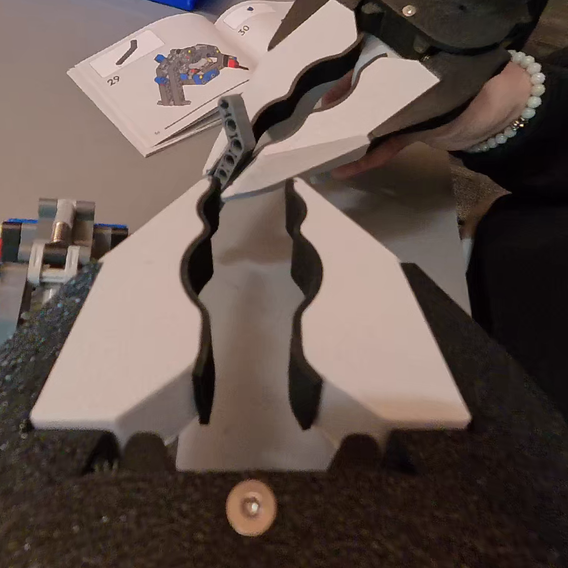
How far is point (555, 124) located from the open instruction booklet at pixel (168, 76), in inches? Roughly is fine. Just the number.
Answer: 10
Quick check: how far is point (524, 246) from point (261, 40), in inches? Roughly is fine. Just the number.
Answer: 10
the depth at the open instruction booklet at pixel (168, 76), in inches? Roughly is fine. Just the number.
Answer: 11
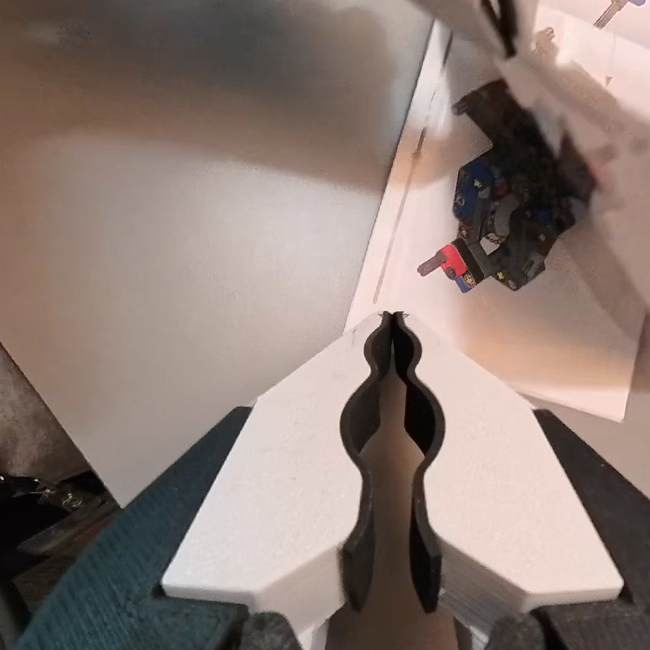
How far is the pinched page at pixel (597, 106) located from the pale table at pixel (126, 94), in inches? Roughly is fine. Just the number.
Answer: 6
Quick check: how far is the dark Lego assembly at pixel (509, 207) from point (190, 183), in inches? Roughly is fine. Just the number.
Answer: 4
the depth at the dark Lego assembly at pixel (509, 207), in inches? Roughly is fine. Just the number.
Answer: 7
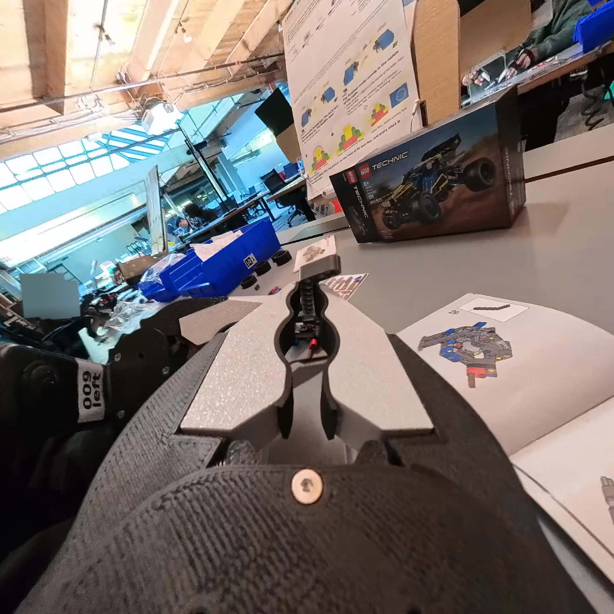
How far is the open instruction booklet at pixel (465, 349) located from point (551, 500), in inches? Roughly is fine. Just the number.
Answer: 4
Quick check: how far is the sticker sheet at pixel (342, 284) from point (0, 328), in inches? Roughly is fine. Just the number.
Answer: 124
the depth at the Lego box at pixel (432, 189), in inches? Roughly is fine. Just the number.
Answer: 14
